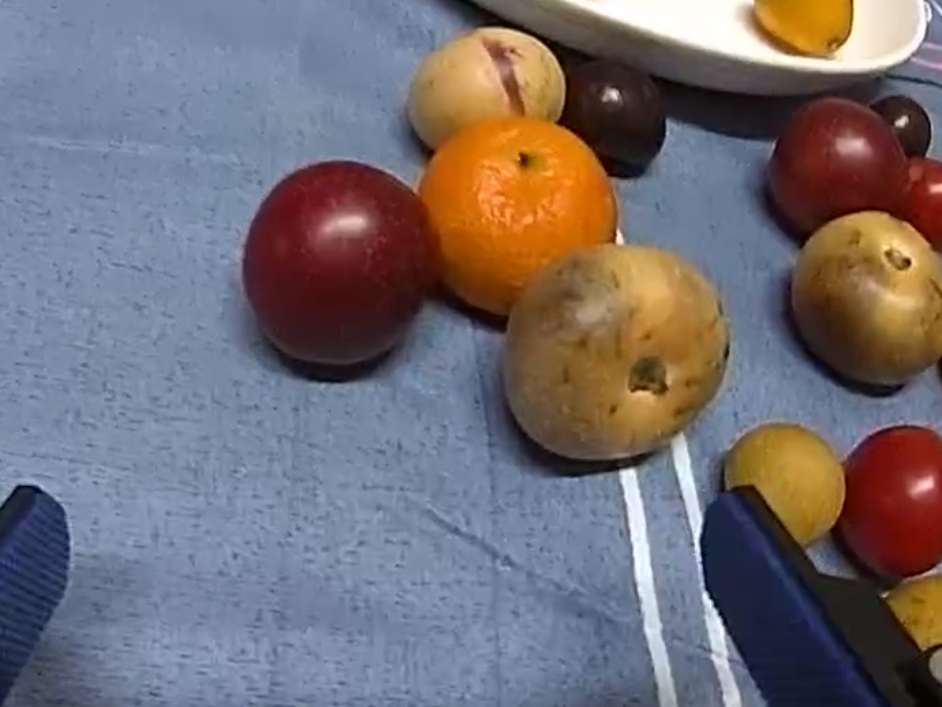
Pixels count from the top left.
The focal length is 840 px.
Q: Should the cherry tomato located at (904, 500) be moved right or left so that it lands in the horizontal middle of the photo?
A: left
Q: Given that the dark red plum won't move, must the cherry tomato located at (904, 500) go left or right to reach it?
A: left
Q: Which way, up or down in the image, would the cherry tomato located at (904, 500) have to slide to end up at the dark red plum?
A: up
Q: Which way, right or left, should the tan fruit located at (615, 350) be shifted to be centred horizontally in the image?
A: left
